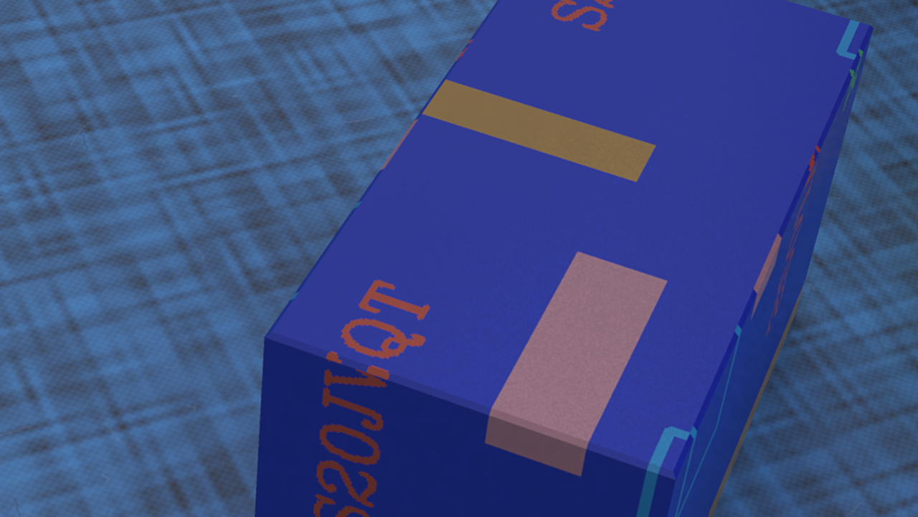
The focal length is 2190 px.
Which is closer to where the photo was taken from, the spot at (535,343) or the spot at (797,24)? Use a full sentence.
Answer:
Between the spot at (535,343) and the spot at (797,24), the lens is nearest to the spot at (535,343).
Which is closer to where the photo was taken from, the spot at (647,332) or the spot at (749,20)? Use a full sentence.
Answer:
Between the spot at (647,332) and the spot at (749,20), the lens is nearest to the spot at (647,332).
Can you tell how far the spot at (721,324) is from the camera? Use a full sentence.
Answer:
Measured from the camera, the spot at (721,324) is 346 millimetres away.
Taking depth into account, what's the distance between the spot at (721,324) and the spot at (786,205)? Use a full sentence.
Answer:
In the real scene, the spot at (721,324) and the spot at (786,205) are separated by 34 millimetres, point to point.
